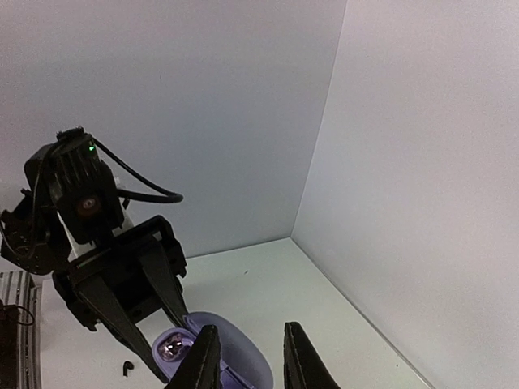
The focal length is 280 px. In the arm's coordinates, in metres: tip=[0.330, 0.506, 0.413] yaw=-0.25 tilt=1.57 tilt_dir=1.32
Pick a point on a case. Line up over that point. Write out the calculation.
Case: pixel (235, 361)
Going straight down, the gripper lands at: (238, 378)
Gap right in the image ≈ -0.002 m
Gap up in the image ≈ 0.009 m
Image right, in the arm's axes = (cos(yaw), sin(yaw)) = (cos(-0.25), sin(-0.25)) = (0.969, -0.247)
Image up, in the arm's axes = (-sin(yaw), cos(yaw)) = (0.247, 0.969)
Move = gap right * image right + gap up * image up = -0.002 * (0.969, -0.247) + 0.009 * (0.247, 0.969) = (0.000, 0.009) m
Target = tip + move = (0.330, 0.506) + (0.000, 0.009) = (0.330, 0.515) m
Length of the move = sqrt(0.000^2 + 0.009^2) = 0.009 m
Already lined up (within 0.02 m)? 0.009 < 0.02, so yes
